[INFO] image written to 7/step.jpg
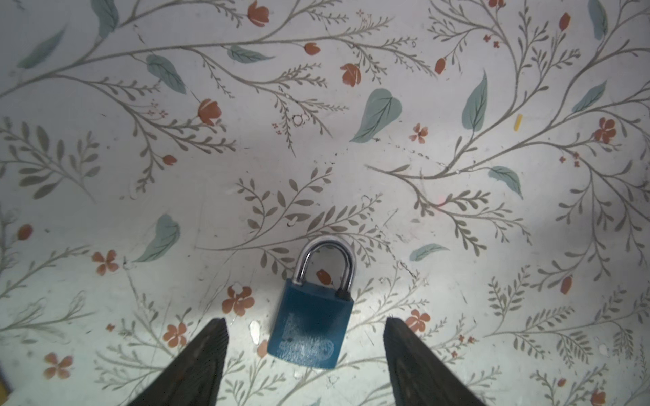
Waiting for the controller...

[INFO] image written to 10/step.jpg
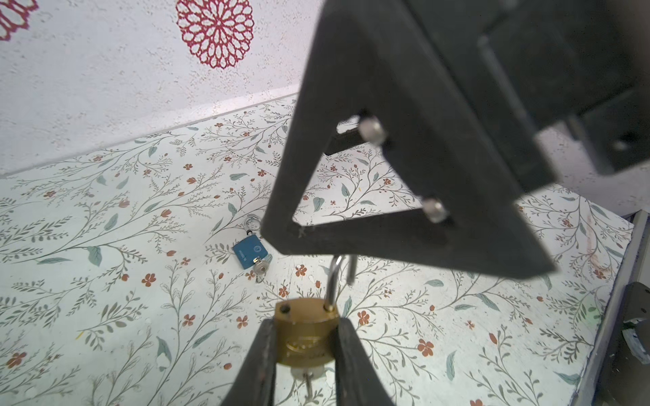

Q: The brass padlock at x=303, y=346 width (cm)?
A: 1.9 cm
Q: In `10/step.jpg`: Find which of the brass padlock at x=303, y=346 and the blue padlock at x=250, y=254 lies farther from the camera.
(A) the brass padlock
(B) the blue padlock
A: B
